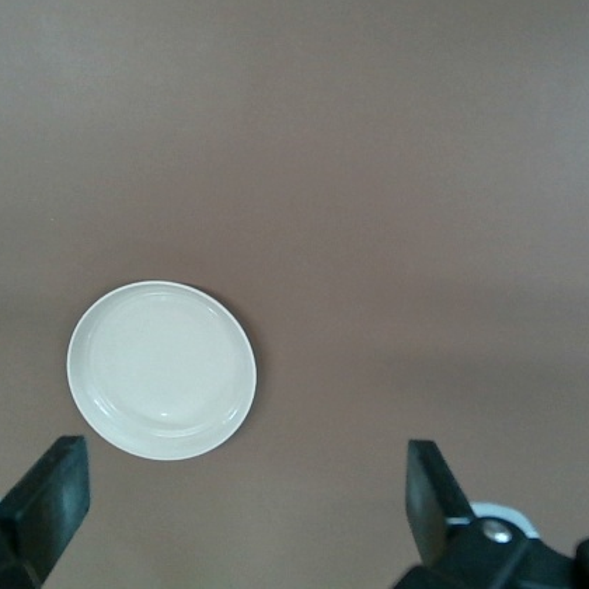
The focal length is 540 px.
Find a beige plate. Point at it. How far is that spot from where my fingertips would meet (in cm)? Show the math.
Where the fingertips would meet: pixel (252, 452), depth ≈ 16.4 cm
Beige plate: pixel (160, 369), depth ≈ 58.5 cm
Ahead = object depth − fingertip depth = 58.5 − 16.4 = 42.1 cm
Right of the fingertips ≈ -12.7 cm
Down from the fingertips ≈ 6.4 cm
Straight-line distance = √(ahead² + right² + down²) = √(42.1² + (-12.7)² + 6.4²) = 44.4 cm
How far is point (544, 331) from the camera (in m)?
0.57
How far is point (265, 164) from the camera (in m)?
0.55
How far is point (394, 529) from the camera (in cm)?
61.7
